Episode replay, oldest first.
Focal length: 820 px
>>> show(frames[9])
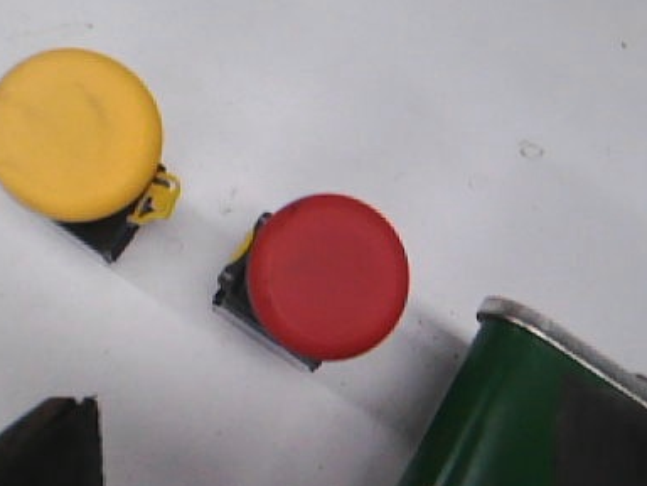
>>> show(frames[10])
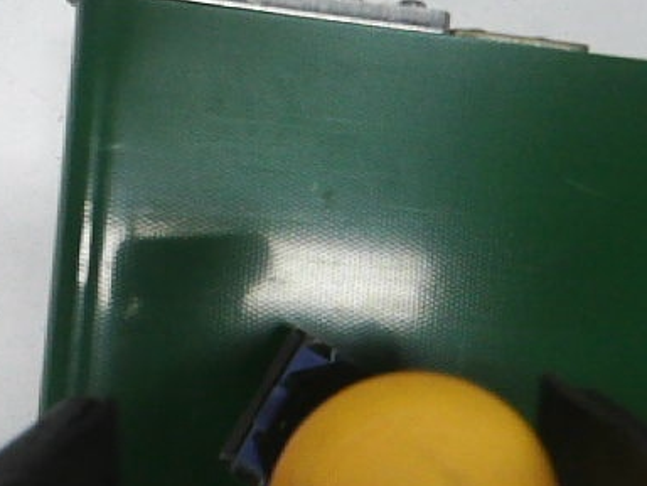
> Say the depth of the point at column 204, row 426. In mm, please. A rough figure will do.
Roughly 173 mm.
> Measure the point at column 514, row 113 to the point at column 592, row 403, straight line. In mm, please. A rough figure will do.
Roughly 87 mm in a straight line.
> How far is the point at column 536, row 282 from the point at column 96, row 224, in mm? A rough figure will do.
Roughly 96 mm in a straight line.
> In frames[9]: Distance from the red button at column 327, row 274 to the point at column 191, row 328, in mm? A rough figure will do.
Roughly 79 mm in a straight line.
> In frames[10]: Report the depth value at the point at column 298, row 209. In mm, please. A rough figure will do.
The point at column 298, row 209 sits about 177 mm away.
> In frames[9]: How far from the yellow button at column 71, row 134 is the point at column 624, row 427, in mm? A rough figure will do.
Estimated: 134 mm.
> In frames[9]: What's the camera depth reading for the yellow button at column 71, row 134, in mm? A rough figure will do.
It's roughly 186 mm from the lens.
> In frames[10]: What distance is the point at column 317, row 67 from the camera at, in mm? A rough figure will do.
Somewhere near 178 mm.
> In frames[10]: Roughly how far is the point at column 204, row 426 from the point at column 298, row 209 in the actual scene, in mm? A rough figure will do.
Approximately 50 mm.
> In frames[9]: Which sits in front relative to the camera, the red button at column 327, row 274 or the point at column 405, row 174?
Pretty sure it's the red button at column 327, row 274.
